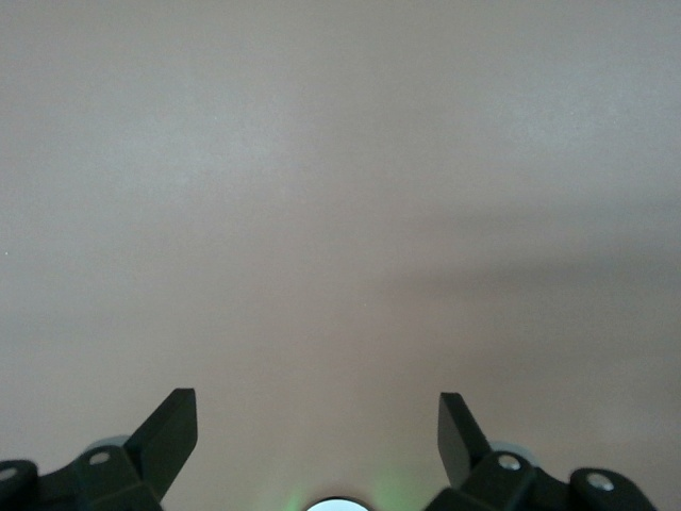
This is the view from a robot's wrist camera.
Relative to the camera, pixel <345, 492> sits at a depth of sixty-nine centimetres.
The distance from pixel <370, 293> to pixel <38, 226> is fifty-one centimetres.
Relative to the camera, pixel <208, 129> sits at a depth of fifty-eight centimetres.
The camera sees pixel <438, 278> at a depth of sixty-two centimetres.
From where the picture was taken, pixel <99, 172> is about fifty-nine centimetres away.
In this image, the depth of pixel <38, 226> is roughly sixty-one centimetres.
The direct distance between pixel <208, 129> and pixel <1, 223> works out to thirty-four centimetres.
